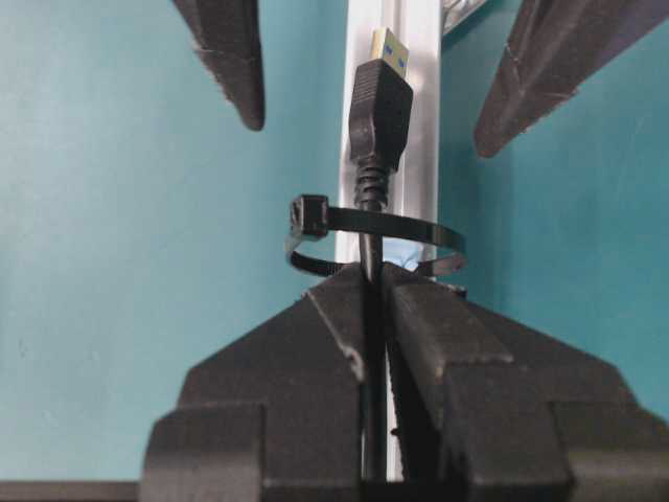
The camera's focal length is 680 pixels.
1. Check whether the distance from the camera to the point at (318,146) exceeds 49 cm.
no
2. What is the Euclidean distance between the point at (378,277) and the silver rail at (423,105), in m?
roughly 0.076 m
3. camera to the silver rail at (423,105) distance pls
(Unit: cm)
roughly 20.3 cm
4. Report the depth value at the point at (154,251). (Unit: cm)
roughly 23.1 cm
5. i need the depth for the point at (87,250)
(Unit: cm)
roughly 23.2 cm
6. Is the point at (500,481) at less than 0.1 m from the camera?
yes
